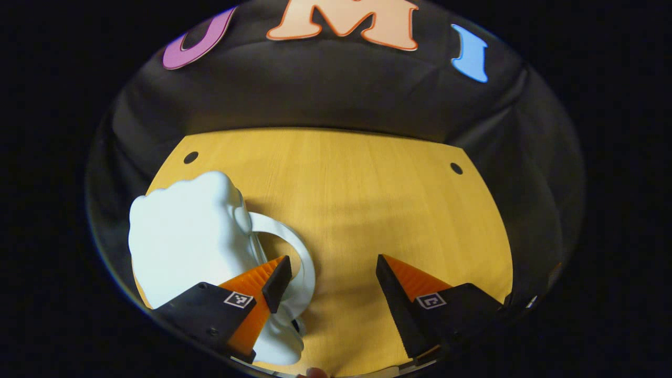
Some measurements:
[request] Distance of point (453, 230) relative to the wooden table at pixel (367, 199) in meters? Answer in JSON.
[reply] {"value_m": 0.229}
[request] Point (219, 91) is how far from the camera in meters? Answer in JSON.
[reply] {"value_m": 0.295}
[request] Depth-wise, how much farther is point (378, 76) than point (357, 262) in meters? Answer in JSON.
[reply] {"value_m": 0.044}
